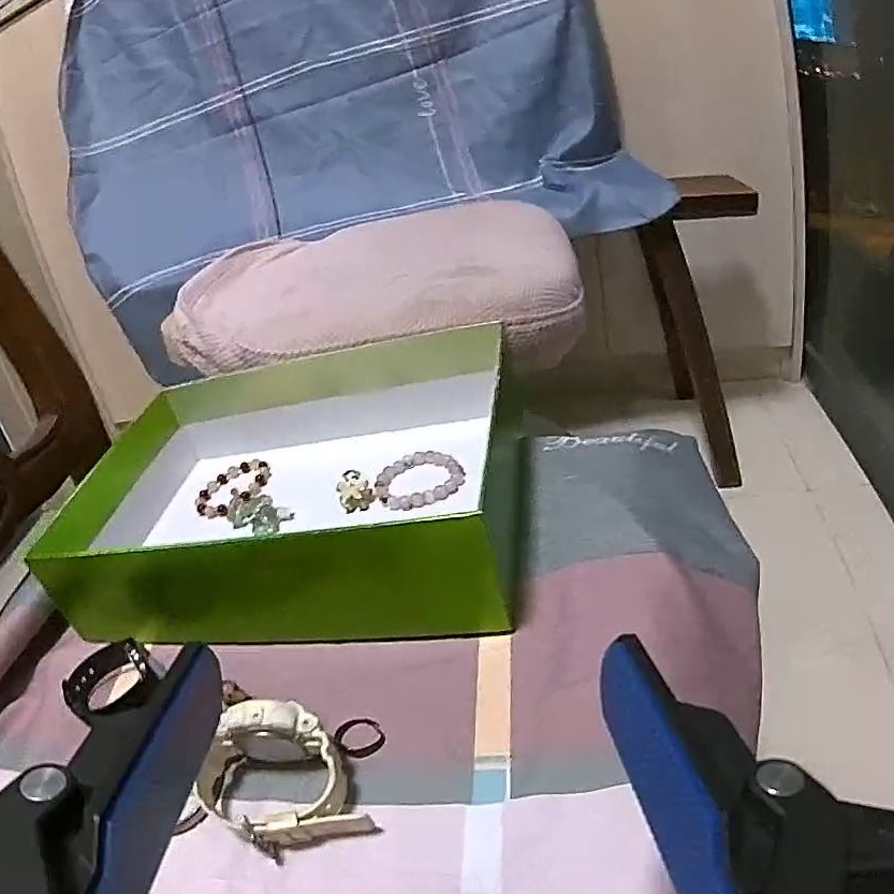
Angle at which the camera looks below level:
32°
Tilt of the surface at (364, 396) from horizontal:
81°
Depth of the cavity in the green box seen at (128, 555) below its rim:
70 mm
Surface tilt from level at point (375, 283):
3°
